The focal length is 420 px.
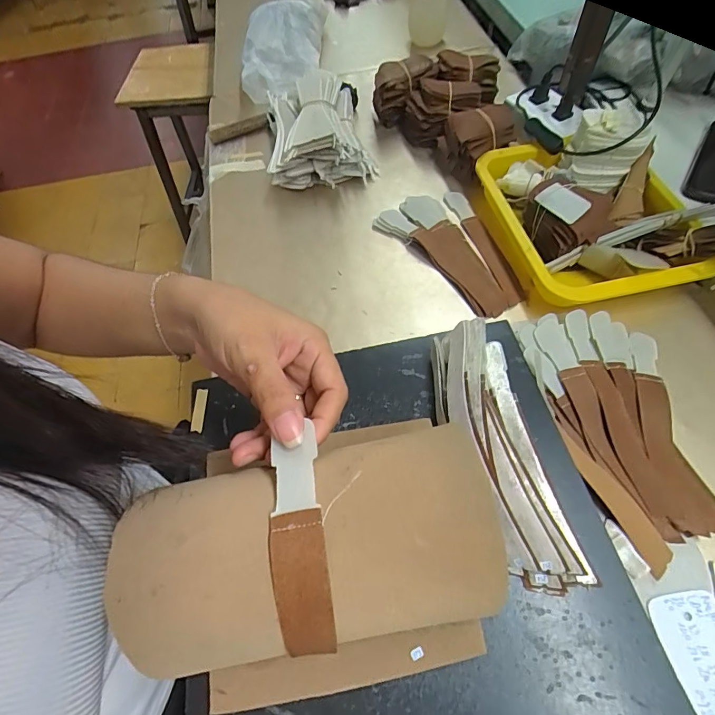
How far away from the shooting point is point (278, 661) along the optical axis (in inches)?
10.44

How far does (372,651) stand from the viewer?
0.861 feet

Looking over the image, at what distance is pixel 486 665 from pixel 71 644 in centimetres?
23.3

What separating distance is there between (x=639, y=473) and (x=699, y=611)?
0.102m

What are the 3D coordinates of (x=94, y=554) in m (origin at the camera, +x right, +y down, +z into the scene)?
(-0.127, 0.095, 0.202)

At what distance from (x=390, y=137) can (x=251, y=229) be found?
26.5 cm

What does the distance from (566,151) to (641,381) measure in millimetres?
305

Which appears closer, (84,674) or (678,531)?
(84,674)

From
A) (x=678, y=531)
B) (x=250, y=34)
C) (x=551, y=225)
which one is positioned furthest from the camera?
(x=250, y=34)

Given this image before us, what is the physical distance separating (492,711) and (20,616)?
0.258 metres

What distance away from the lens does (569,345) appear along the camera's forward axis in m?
0.404

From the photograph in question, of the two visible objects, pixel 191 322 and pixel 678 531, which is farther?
pixel 678 531

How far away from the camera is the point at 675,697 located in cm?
25.1

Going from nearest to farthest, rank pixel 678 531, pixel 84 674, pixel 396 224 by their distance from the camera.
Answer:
pixel 84 674, pixel 678 531, pixel 396 224

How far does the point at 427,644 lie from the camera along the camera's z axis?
262 mm

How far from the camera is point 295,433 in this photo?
0.215 meters

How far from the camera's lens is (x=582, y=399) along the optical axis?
0.378 m

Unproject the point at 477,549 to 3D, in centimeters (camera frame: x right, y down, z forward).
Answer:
(5.4, 8.7, 18.9)

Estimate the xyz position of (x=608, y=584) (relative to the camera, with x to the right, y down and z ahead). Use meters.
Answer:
(0.170, 0.154, 0.283)

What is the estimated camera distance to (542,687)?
0.846ft

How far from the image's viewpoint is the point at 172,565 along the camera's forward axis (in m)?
0.191
